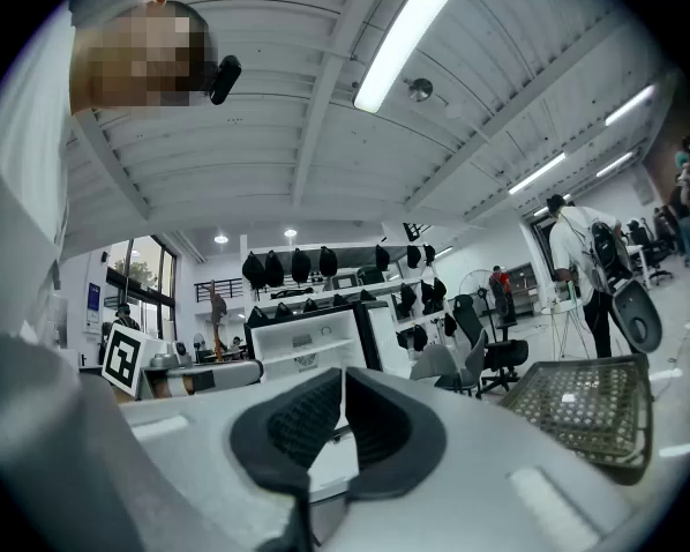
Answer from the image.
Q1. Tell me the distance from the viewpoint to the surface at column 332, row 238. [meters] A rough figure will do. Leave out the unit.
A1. 4.37

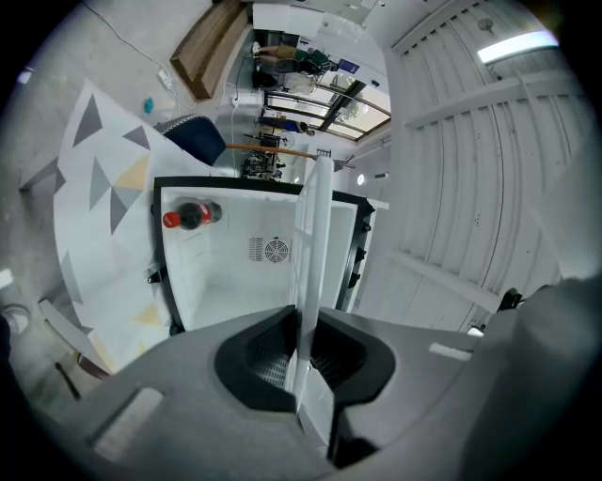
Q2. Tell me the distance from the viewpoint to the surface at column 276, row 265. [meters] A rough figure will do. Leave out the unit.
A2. 0.52

